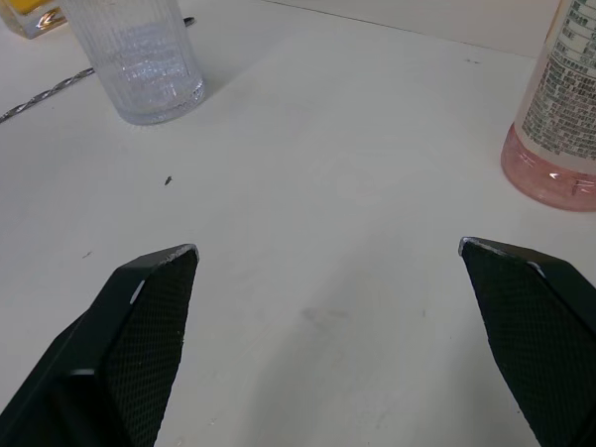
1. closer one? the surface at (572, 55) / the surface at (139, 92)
surface at (572, 55)
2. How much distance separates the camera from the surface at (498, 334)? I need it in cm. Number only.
8.8
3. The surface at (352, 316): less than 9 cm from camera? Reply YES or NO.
NO.
